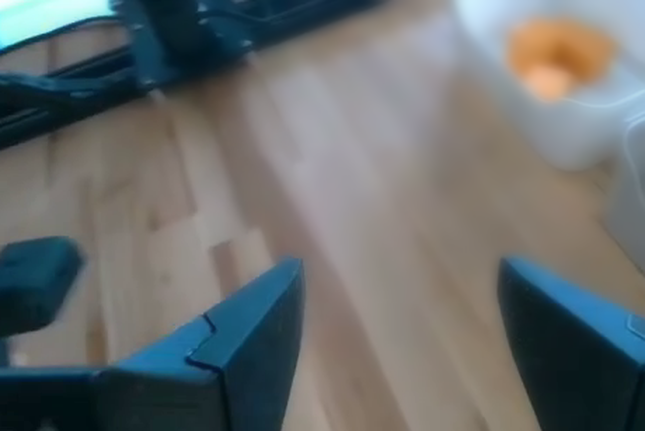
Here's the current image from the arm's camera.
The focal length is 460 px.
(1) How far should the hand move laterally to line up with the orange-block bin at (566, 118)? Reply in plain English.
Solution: Measured left/right from the fingertips, the orange-block bin at (566, 118) sits 13.2cm to the right.
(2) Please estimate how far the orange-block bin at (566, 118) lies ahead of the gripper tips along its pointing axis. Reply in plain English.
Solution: Along where the gripper points, the separation between its tips and the orange-block bin at (566, 118) is 22.5cm.
